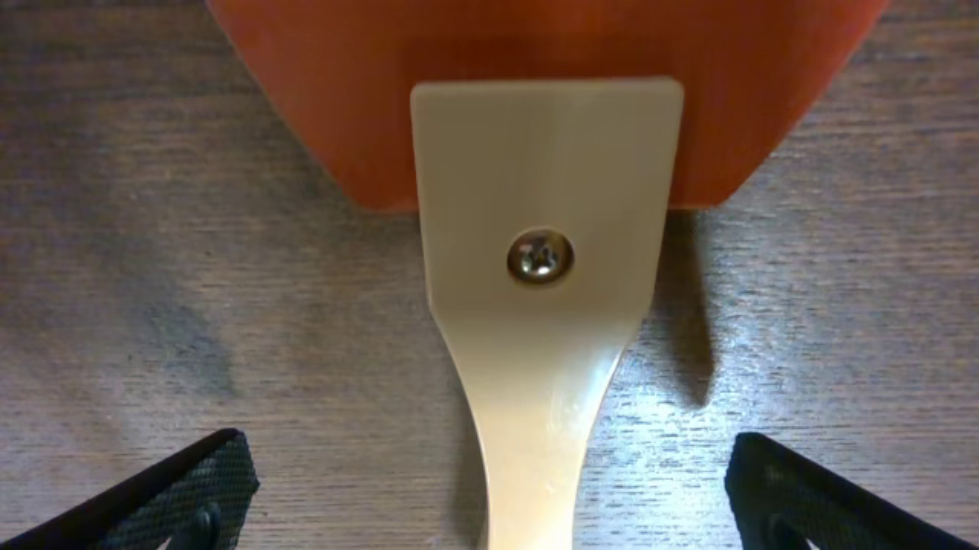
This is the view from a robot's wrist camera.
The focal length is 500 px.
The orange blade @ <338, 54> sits 7 cm from the gripper's fingertips.
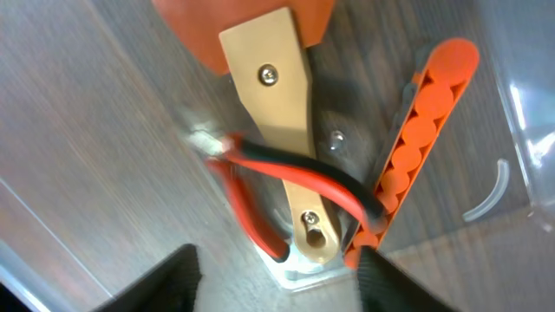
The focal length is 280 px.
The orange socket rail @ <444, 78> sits 10 cm from the gripper's fingertips.
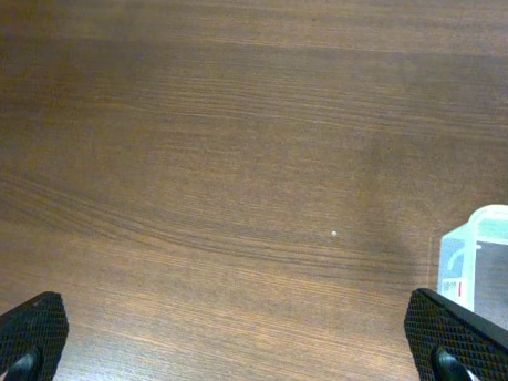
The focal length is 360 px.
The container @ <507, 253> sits 37 cm from the gripper's fingertips.
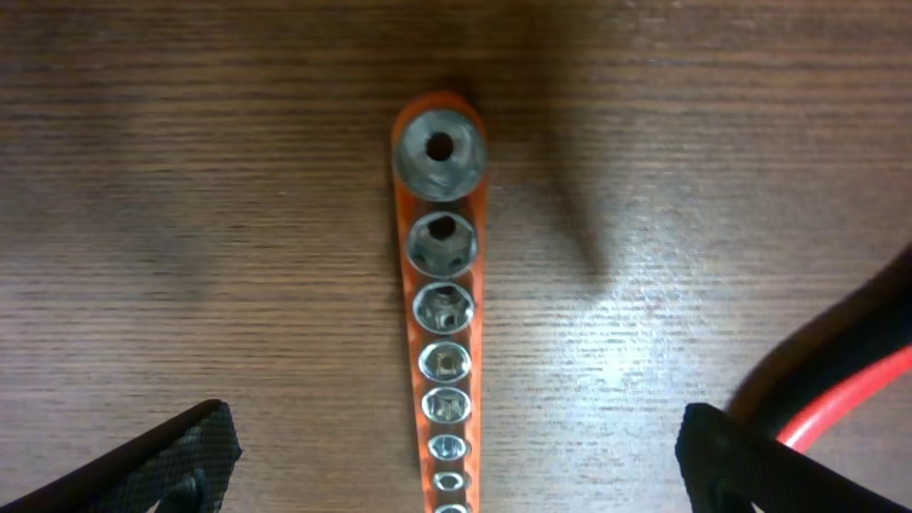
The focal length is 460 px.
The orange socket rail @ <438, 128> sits 6 cm from the gripper's fingertips.
